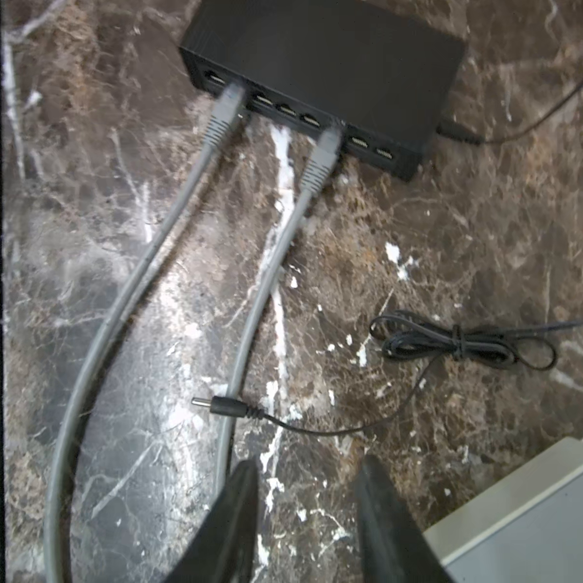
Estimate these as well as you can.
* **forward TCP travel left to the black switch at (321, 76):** 0.13 meters
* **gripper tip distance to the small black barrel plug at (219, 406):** 0.08 meters
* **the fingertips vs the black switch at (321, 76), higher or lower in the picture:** lower
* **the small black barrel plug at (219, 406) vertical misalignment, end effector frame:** down by 0.04 meters
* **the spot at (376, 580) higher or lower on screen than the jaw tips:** lower
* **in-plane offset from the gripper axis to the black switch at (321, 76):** right by 0.01 meters; up by 0.10 meters
